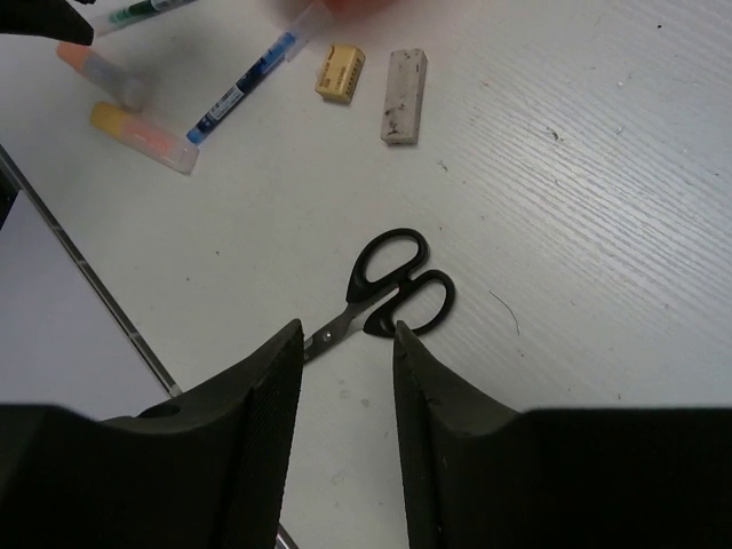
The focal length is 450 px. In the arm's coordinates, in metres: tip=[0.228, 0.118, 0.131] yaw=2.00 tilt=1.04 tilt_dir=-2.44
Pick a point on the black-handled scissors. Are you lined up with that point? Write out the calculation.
Black-handled scissors: at (383, 292)
Going straight down, the gripper lands at: (442, 327)
Gap right in the picture ≈ -0.035 m
Gap up in the picture ≈ 0.020 m
Picture right, in the arm's axes = (cos(yaw), sin(yaw)) = (cos(2.00), sin(2.00)) = (-0.416, 0.909)
Picture up, in the arm's axes = (-sin(yaw), cos(yaw)) = (-0.909, -0.416)
Move = gap right × picture right + gap up × picture up = -0.035 × (-0.416, 0.909) + 0.020 × (-0.909, -0.416) = (-0.004, -0.040) m
Target = tip + move = (0.228, 0.118) + (-0.004, -0.040) = (0.224, 0.078) m
Length of the move = √((-0.004)² + (-0.040)²) = 0.040 m
Lined up (within 0.02 m)? 0.040 ≥ 0.02, so no
